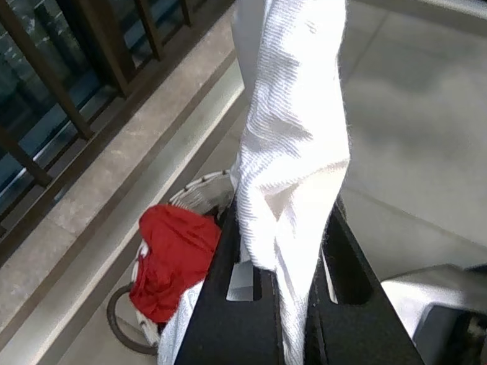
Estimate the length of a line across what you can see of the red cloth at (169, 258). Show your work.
Physical size ≈ 19.9 cm
Edge pixels: (151, 319), (185, 210)
Apparent size = √((185 − 151)² + (319 − 210)²) = 114 px
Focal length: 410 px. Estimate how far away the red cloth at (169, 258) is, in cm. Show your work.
Distance = focal length × physical size / apparent size = 410 × 19.9 / 114 = 71.6 cm
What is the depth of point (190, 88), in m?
0.979
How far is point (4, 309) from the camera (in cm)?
76.1
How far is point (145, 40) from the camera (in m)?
0.948
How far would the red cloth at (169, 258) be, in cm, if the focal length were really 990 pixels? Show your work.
Distance = focal length × physical size / apparent size = 990 × 19.9 / 114 = 172.8 cm
